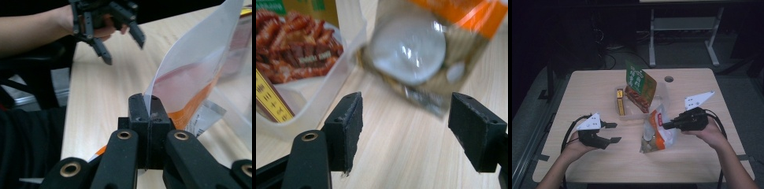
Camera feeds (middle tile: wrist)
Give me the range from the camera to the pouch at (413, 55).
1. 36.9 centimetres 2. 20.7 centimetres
2
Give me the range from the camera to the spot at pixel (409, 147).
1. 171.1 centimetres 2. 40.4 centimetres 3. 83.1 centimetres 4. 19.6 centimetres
4
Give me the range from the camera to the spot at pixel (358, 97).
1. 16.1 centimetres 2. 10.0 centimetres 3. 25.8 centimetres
2
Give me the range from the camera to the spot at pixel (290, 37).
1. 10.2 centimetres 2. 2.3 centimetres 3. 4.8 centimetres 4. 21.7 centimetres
4
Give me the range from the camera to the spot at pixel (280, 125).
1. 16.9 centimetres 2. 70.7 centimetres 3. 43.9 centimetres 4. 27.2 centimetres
1
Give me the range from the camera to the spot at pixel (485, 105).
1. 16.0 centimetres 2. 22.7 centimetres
2
